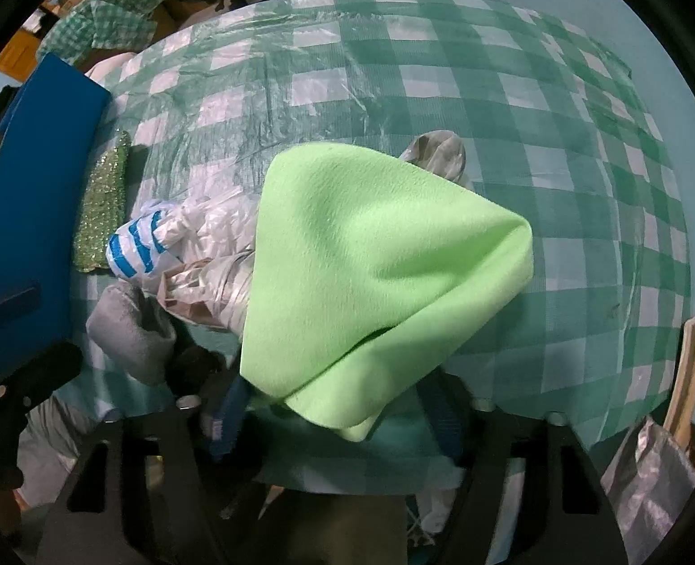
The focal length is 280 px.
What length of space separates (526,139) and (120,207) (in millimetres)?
263

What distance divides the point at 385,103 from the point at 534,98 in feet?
0.340

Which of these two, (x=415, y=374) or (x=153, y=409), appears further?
(x=153, y=409)

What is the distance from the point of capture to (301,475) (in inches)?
5.06

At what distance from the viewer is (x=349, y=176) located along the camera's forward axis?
8.0cm

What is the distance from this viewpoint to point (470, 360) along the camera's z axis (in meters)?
0.123

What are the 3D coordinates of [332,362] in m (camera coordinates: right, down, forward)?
(-0.005, 0.025, 0.083)

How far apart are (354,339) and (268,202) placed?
1.90 inches

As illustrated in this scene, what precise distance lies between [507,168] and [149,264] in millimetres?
181

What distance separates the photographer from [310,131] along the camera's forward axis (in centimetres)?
13.3

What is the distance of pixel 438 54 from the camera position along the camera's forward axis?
0.125 metres

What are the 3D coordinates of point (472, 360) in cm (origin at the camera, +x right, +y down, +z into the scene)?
(6.2, 3.8, 12.3)

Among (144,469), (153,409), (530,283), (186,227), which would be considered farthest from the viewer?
(153,409)

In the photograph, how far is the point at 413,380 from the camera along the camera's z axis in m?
0.082

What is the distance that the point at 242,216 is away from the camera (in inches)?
4.13

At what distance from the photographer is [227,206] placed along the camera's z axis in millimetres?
104

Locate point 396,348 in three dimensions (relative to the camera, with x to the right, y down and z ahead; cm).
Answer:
(1.4, 1.9, 7.9)

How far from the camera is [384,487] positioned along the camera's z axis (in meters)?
0.124

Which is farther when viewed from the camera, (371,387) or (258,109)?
(258,109)

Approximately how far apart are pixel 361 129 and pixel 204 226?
0.093 metres

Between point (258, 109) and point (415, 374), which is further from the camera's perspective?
point (258, 109)

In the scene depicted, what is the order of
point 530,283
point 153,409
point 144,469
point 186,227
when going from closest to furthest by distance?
point 144,469 → point 186,227 → point 530,283 → point 153,409

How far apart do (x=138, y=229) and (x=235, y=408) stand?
0.087m
